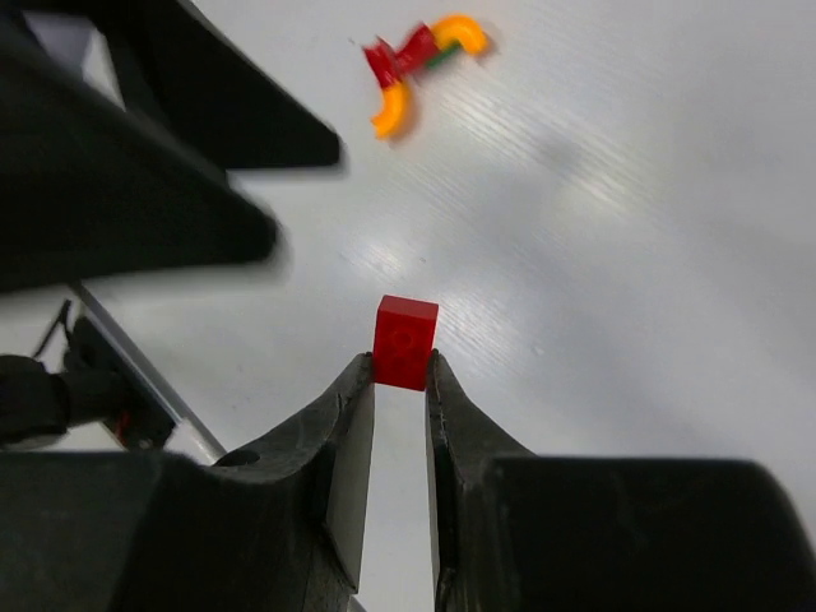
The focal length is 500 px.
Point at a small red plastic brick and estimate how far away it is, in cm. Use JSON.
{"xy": [406, 342], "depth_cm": 13.6}
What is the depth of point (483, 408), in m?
0.367
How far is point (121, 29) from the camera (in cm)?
15.7
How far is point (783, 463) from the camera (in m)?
0.284
